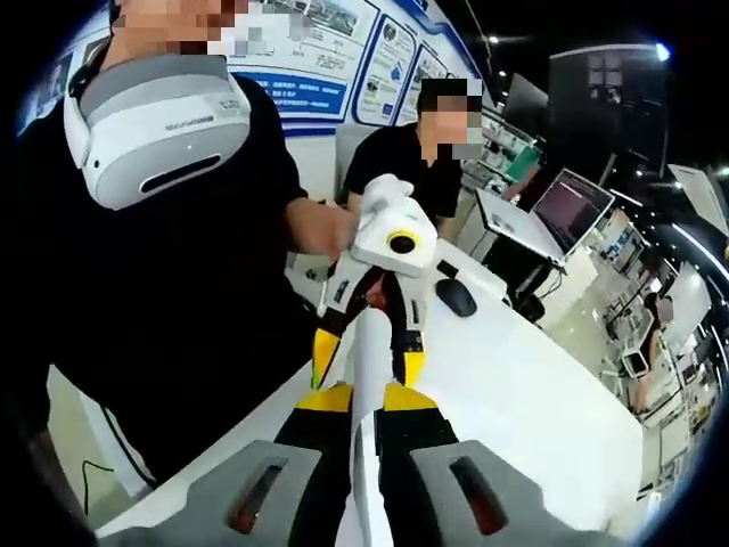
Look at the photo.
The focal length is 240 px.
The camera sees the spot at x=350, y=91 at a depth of 1408 mm.
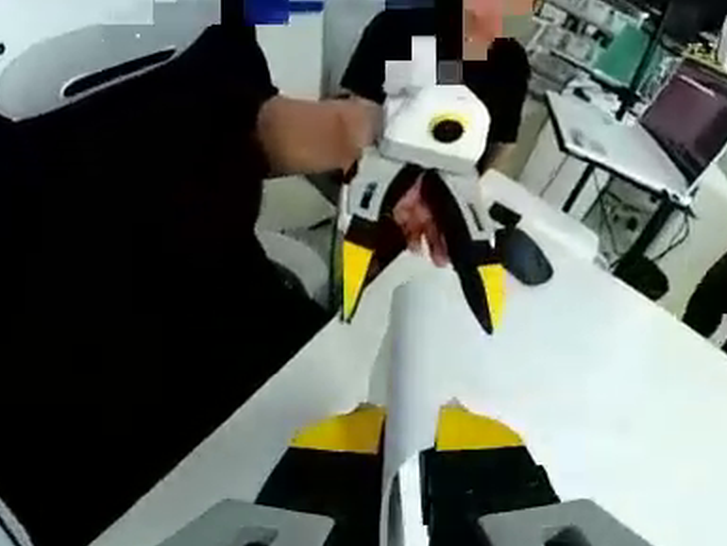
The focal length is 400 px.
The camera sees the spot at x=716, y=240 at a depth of 1387 mm.
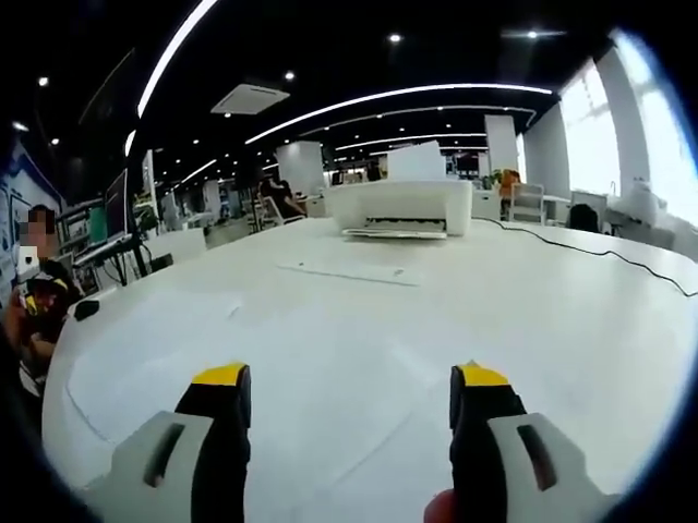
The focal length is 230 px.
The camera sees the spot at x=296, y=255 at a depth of 531 mm.
